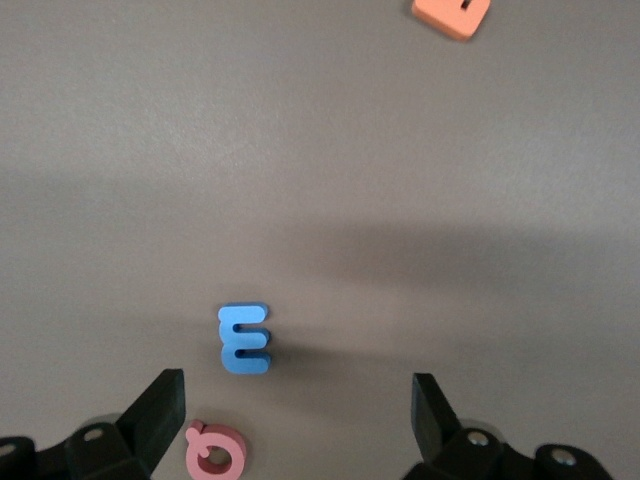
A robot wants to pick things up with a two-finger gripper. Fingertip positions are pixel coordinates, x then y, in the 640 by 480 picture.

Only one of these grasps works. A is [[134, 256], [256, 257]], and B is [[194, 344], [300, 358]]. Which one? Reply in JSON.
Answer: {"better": "B", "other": "misses"}

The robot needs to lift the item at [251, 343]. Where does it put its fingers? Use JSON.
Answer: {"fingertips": [[179, 329], [313, 342]]}

